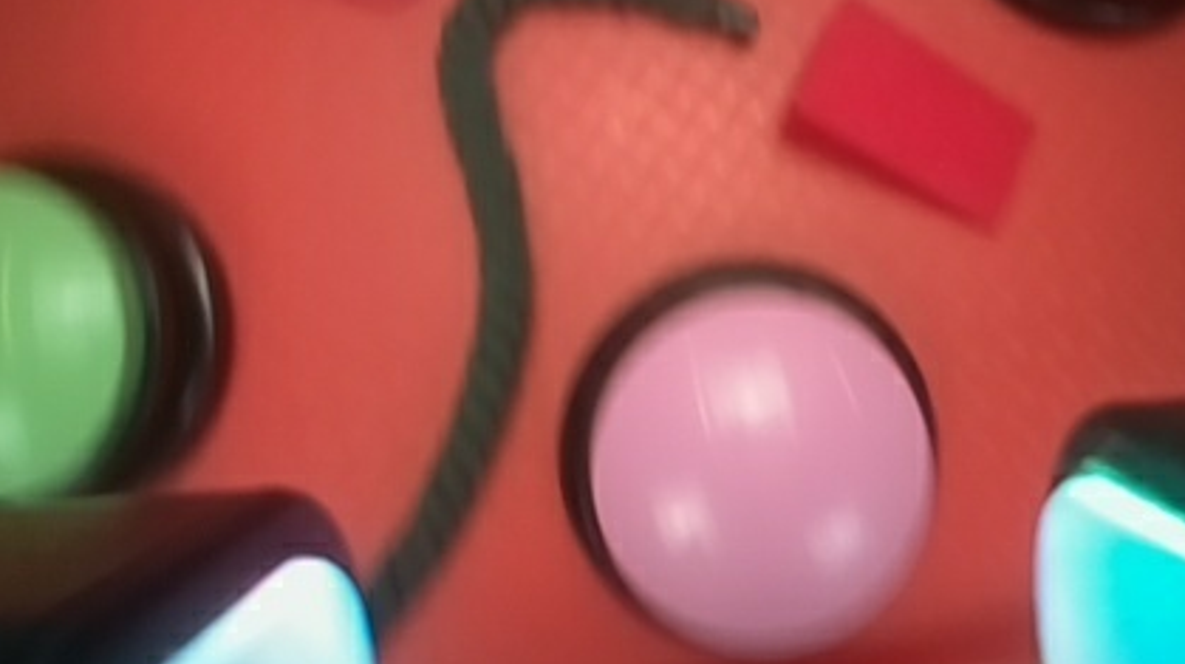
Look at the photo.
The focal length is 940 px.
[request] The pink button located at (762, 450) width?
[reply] about 71mm
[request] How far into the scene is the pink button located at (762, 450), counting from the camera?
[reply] about 189mm
